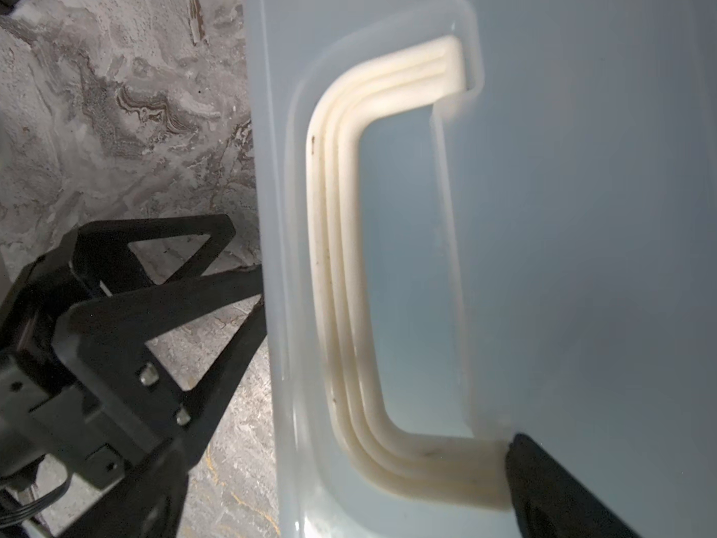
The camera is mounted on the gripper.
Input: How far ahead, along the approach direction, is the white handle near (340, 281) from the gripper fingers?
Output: 0.031 m
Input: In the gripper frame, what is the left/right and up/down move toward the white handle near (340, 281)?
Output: Left 0.004 m and up 0.036 m
